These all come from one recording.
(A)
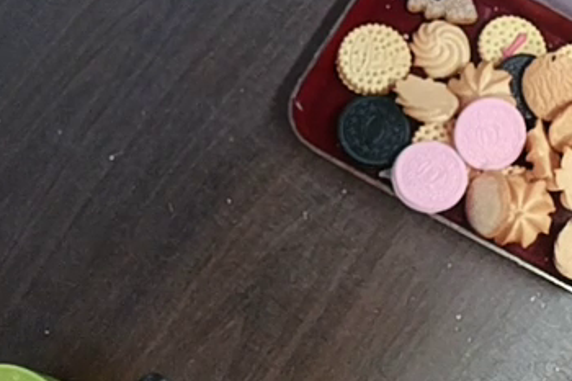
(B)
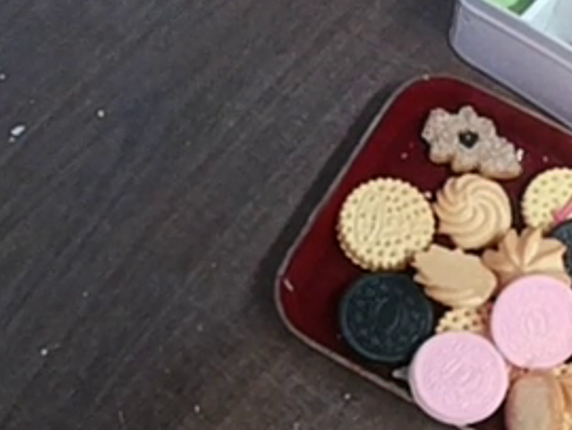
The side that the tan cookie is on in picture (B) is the right.
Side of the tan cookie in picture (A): right.
